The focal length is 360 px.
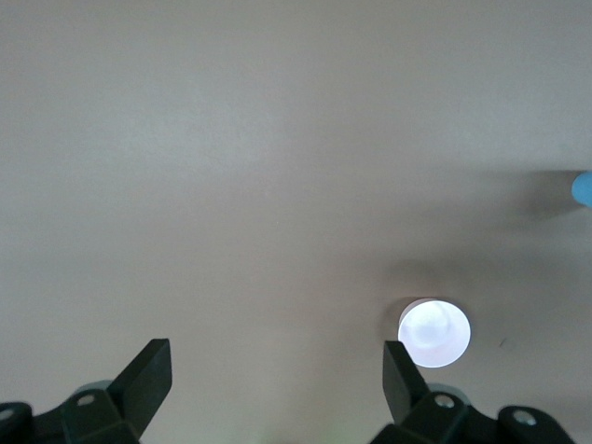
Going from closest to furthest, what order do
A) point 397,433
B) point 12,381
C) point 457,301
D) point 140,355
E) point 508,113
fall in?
point 397,433 → point 140,355 → point 508,113 → point 457,301 → point 12,381

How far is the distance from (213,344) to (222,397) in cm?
10.7

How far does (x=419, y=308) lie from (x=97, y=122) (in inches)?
24.61

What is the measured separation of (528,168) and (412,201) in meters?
0.19

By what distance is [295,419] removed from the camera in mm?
666

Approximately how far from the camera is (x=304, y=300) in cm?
63.1

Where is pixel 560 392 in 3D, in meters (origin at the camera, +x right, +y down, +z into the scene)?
(0.471, 0.303, 0.630)

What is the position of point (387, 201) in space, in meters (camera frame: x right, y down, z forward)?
(0.152, -0.033, 0.600)

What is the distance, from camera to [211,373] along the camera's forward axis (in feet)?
2.17

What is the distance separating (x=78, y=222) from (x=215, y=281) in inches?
10.25

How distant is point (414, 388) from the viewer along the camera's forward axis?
114 mm

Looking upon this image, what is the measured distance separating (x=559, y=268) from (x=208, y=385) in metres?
0.65

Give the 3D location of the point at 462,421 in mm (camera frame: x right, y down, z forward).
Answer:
(46, 55, 97)

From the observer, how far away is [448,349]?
601mm

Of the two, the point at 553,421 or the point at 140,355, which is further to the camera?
the point at 140,355

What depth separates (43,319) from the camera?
26.02 inches

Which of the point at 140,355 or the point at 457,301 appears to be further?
the point at 457,301

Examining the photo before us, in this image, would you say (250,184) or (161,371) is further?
(250,184)

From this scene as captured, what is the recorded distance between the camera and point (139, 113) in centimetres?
59.8

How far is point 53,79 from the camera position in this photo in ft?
1.96

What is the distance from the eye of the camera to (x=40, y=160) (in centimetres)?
61.8

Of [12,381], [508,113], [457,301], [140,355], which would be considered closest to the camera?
[140,355]

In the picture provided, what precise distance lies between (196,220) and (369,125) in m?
0.33
